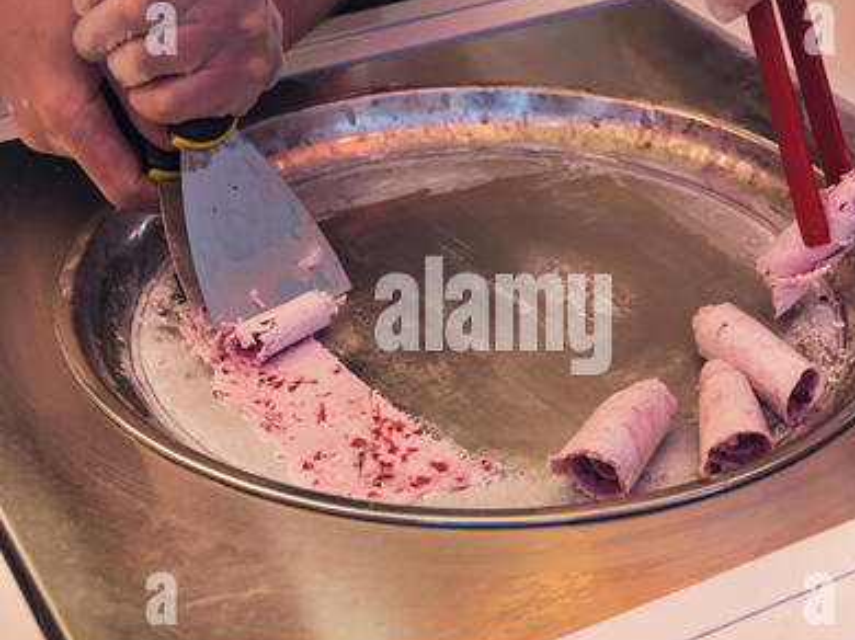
Straight-line distance, the metal spatula @ (237, 224) to the pink ice cream roll @ (842, 231): 30.8 cm.
The distance from the camera to the metal spatula @ (237, 224) is 87.9 cm.
